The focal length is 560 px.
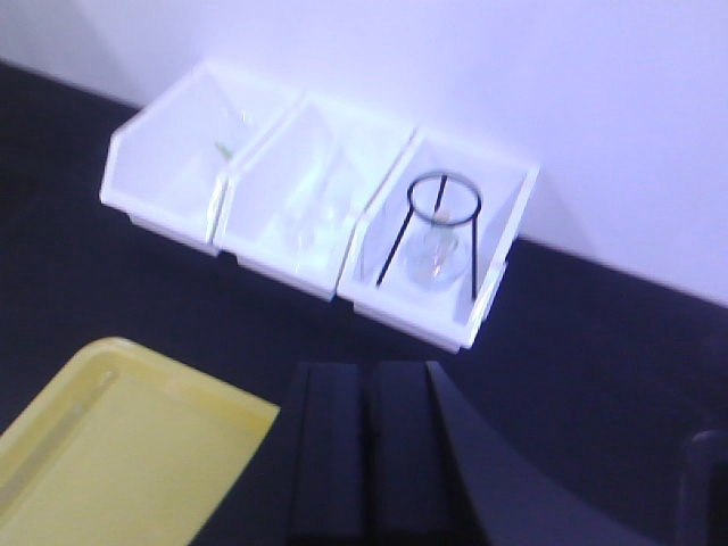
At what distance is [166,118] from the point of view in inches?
28.43

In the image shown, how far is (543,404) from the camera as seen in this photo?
58.9 cm

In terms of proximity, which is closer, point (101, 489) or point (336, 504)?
point (336, 504)

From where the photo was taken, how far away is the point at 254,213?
681 mm

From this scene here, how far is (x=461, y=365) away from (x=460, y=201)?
7.13 inches

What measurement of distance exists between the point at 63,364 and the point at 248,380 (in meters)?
0.194

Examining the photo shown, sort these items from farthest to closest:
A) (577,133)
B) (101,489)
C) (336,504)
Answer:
(577,133) → (101,489) → (336,504)

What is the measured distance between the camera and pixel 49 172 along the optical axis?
2.586 feet

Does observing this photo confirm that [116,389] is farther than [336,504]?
Yes

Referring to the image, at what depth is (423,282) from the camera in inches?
26.45

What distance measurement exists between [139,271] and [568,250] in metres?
0.539

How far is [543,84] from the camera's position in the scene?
599 millimetres

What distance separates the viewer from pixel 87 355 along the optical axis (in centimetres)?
56.4

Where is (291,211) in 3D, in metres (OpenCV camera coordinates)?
(-0.097, -0.058, 0.749)

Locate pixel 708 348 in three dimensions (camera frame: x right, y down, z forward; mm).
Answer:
(392, 108, 647)

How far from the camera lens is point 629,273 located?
28.18 inches

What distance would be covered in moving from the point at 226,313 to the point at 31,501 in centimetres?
25.0

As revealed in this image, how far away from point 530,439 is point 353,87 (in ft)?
1.491

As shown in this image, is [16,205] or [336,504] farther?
[16,205]

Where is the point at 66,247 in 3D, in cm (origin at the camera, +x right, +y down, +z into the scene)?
(-36.8, -0.9, 69.9)

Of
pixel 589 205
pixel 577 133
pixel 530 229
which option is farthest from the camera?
pixel 530 229

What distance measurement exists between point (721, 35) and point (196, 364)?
1.939 ft

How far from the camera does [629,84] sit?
0.563m
